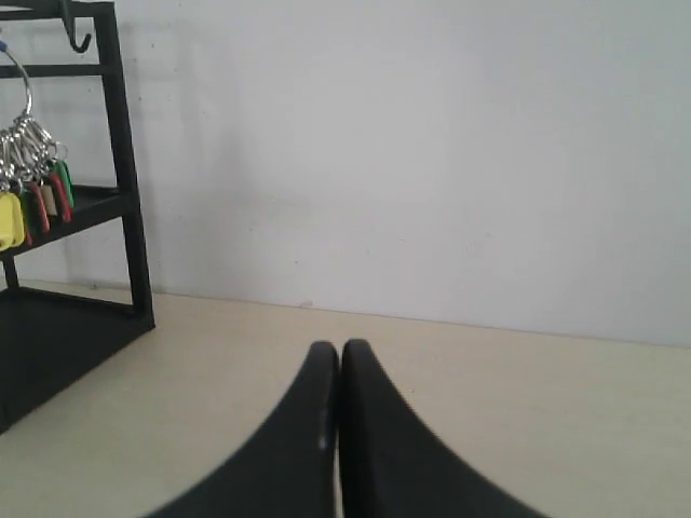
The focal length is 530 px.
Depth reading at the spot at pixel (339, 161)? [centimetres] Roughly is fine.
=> 66 cm or so.
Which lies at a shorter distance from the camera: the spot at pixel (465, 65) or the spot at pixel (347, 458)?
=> That would be the spot at pixel (347, 458).
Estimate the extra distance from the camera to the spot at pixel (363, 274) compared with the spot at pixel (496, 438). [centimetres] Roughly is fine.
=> My estimate is 22 cm.
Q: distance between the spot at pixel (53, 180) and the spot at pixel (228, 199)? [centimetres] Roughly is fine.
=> I'd say 25 cm.
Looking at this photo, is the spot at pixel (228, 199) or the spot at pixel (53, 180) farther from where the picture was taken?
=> The spot at pixel (228, 199), by depth.
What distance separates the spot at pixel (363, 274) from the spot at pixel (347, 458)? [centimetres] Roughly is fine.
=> Roughly 61 cm.
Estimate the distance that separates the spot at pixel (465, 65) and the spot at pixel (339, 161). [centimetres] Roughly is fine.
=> Just about 18 cm.
